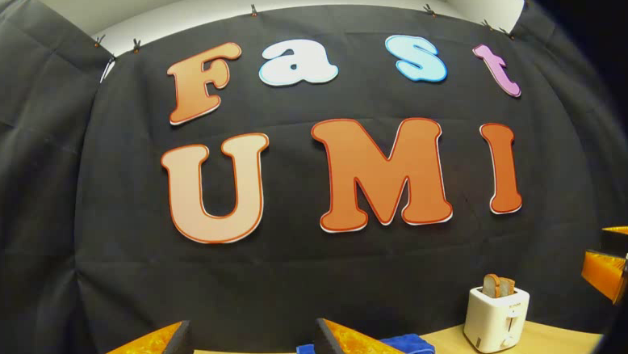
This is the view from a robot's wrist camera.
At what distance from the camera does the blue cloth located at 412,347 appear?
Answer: 0.471 metres
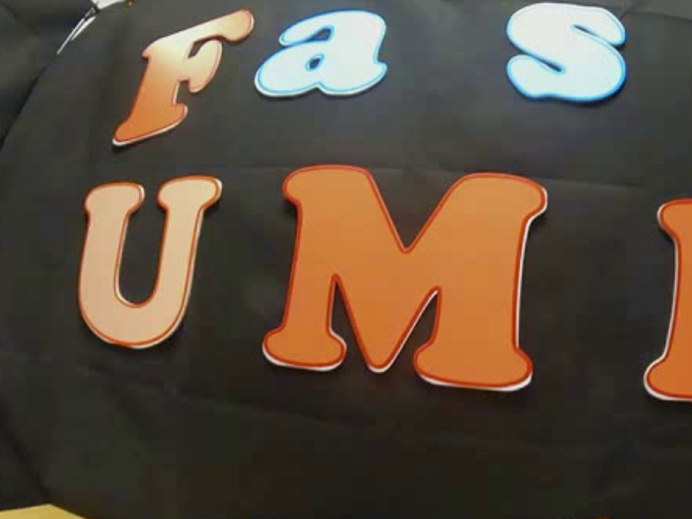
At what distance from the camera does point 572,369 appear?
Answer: 0.520 metres
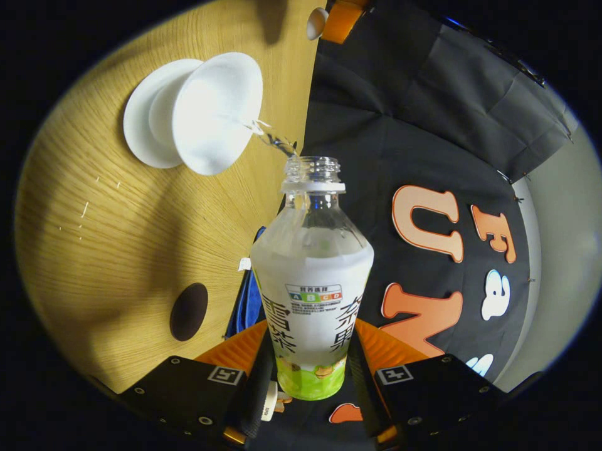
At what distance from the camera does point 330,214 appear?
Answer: 0.080 metres
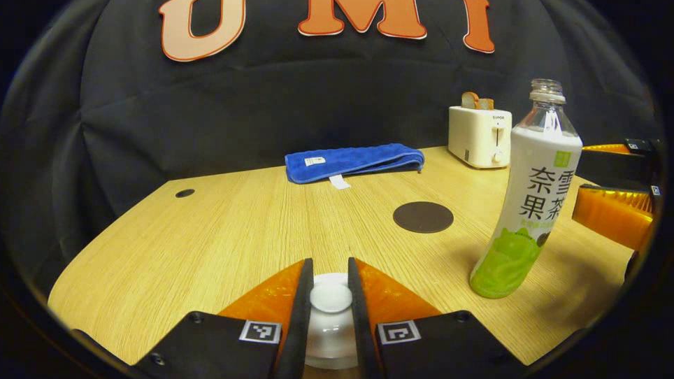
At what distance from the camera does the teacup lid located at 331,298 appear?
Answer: 0.108 metres
